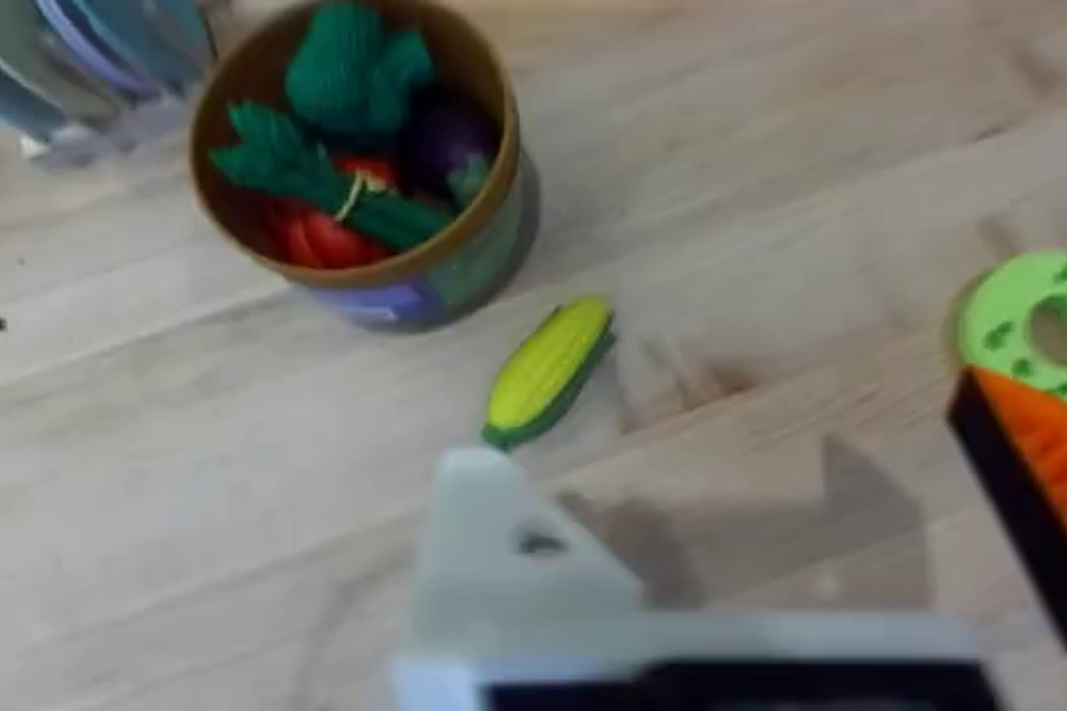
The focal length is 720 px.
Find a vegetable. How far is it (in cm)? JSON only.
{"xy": [552, 366], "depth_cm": 34.7}
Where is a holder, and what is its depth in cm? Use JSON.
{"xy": [121, 60], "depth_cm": 37.4}
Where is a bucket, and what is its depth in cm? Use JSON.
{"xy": [374, 160], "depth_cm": 34.6}
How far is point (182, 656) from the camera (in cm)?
34.7
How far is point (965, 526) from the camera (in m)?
0.352
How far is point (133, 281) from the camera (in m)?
0.398
